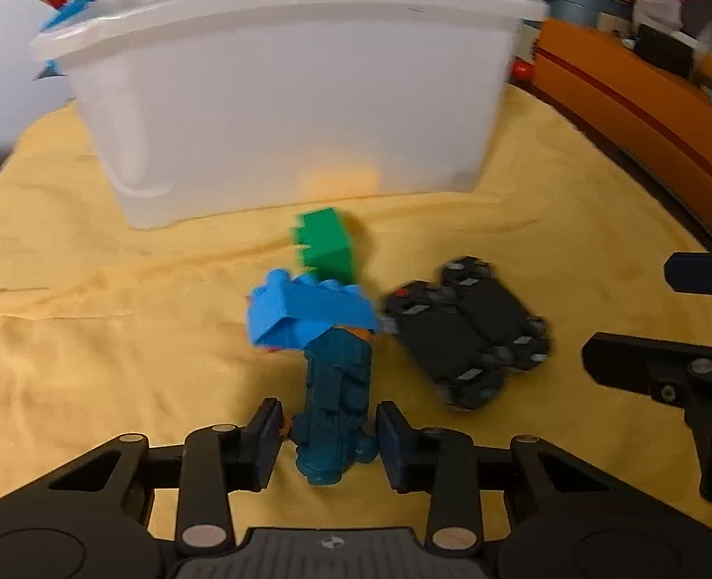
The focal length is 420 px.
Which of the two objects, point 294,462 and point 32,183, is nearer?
point 294,462

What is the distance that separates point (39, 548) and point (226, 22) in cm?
20.1

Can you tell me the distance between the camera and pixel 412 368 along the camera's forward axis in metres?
0.18

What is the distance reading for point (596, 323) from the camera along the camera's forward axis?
19.7 centimetres

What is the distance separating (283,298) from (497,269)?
0.13m

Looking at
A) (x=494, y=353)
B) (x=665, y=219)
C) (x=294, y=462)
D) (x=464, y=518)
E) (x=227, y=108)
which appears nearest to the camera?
(x=464, y=518)

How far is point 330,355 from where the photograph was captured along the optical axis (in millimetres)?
154

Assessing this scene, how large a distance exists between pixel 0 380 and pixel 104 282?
82 mm

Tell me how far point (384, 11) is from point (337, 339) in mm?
154

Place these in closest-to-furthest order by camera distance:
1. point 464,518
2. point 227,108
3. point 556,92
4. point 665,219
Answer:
point 464,518
point 227,108
point 665,219
point 556,92

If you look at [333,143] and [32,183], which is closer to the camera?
[333,143]

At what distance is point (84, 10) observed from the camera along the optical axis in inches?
7.51

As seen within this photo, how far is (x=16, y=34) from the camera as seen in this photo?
44.9 centimetres

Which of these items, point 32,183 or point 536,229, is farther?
point 32,183

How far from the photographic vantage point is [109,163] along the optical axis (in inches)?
8.07

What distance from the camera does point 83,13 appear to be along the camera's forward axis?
7.41 inches

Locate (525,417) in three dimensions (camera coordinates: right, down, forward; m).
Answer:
(0.072, 0.053, 0.163)

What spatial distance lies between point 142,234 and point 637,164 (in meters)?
0.46

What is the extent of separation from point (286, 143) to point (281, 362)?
0.397 ft

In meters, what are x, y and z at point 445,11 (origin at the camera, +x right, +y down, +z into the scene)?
(0.046, -0.139, 0.175)

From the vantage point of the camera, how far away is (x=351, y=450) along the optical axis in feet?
0.45

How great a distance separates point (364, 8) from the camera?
168 millimetres

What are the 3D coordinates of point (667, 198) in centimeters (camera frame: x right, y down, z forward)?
(30.5, -9.3, 32.3)
